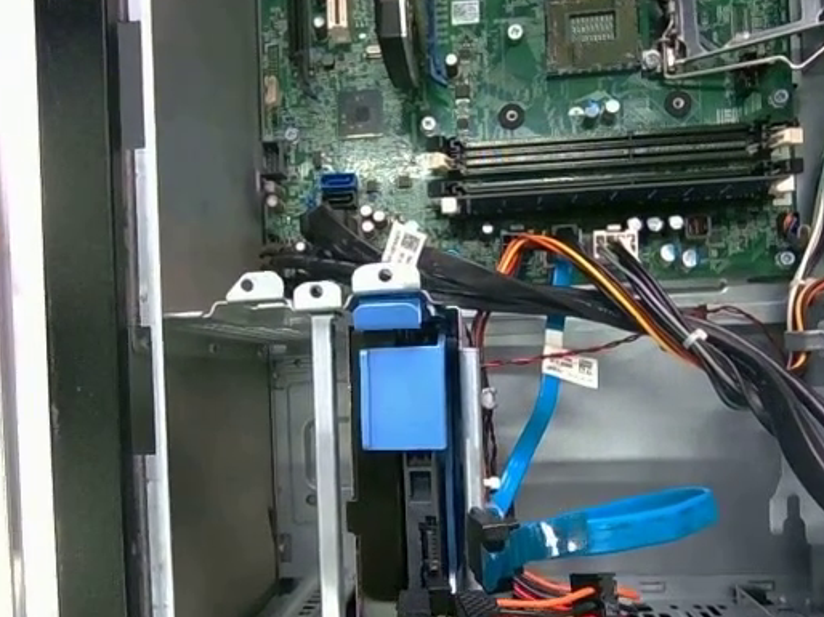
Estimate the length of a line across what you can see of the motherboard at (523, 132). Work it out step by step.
Physical span ≈ 23.8 cm
Opposite edges: (263, 132), (799, 132)
Span in the image = 799 − 263 = 536 px
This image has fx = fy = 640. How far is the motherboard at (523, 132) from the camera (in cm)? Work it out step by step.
Depth = focal length × physical span / span in the image = 640 × 23.8 / 536 = 28.4 cm
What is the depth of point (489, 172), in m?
0.288
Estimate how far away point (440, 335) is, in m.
0.170
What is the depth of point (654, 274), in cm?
28.9
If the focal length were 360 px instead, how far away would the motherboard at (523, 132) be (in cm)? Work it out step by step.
Depth = focal length × physical span / span in the image = 360 × 23.8 / 536 = 16.0 cm
